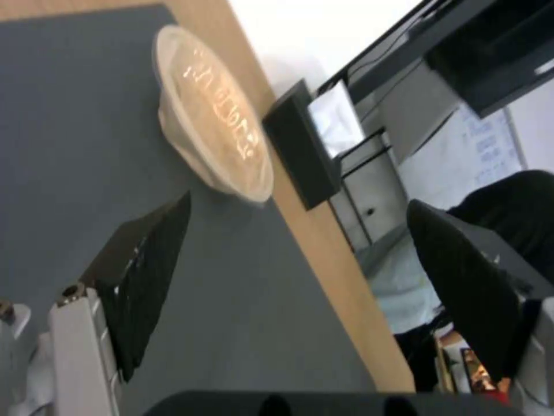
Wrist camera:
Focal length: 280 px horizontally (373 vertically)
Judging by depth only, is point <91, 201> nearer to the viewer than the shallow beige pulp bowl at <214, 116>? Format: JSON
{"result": true}
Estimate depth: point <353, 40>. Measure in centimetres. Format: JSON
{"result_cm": 67.0}
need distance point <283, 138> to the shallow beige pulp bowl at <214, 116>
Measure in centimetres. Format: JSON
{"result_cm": 22.8}
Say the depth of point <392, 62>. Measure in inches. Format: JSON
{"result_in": 30.4}
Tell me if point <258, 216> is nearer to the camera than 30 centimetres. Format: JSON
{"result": false}
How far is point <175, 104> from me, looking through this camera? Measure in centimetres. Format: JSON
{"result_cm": 31.0}
